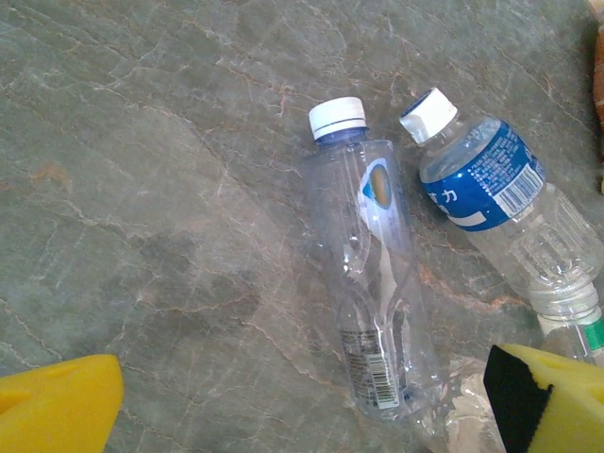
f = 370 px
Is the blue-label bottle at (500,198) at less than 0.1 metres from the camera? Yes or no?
No
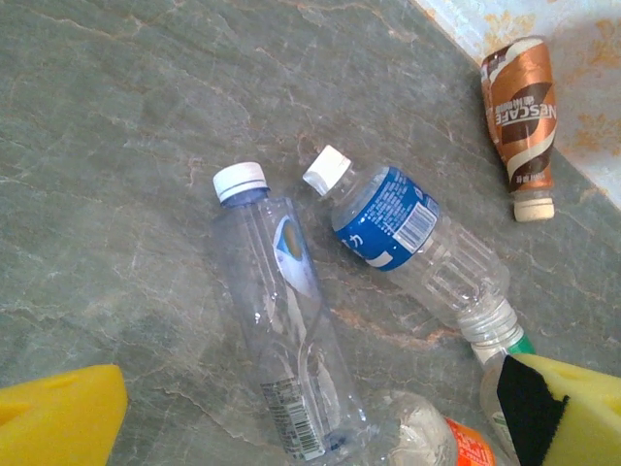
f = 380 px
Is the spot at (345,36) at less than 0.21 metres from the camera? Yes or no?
No
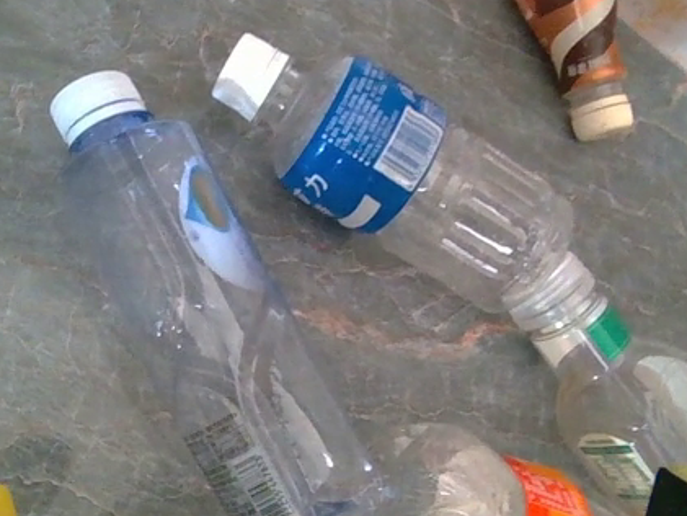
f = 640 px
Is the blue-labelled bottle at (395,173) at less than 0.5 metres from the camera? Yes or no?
Yes
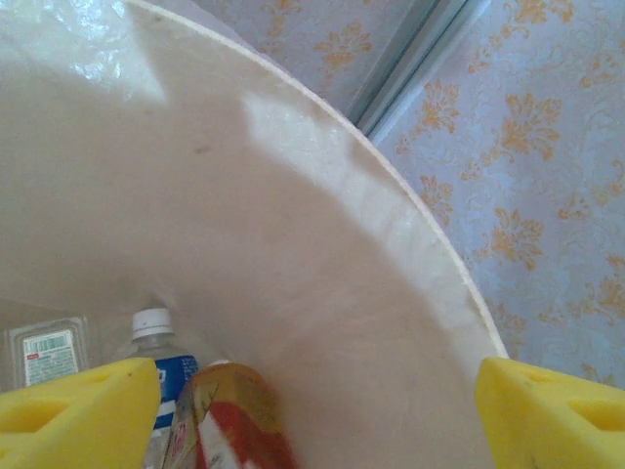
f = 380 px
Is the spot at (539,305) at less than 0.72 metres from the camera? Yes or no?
Yes
